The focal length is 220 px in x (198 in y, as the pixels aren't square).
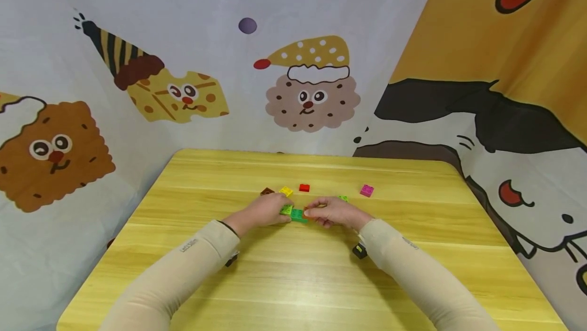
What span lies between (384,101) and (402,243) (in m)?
0.42

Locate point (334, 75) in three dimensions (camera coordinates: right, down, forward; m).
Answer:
(0.105, -0.252, 0.565)

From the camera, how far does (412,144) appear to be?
2.593 ft

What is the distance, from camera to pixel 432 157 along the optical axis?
819 millimetres

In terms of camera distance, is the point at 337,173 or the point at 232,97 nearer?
the point at 232,97

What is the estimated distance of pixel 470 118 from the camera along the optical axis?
28.35 inches

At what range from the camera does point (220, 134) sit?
0.74 m

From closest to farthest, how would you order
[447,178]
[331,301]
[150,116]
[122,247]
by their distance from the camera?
1. [331,301]
2. [122,247]
3. [150,116]
4. [447,178]

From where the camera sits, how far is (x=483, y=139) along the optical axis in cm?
64.7

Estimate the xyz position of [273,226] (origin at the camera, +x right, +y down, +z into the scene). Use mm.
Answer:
(-52, 180, 585)

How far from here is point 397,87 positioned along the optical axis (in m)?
0.61

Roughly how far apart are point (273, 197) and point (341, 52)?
1.349 ft

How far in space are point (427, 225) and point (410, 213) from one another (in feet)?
0.17

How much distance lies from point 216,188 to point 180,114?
275 mm

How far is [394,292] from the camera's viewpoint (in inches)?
19.13

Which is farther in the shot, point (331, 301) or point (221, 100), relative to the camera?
point (221, 100)

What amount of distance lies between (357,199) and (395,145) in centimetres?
28.5

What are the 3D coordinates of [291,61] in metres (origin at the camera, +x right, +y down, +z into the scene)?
(-0.004, -0.271, 0.521)

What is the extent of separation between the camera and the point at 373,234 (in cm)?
46.1

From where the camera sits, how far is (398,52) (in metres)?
0.51

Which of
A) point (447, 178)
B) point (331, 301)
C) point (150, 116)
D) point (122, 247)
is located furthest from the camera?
point (447, 178)

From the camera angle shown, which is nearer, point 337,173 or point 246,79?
point 246,79

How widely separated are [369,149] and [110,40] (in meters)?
0.80
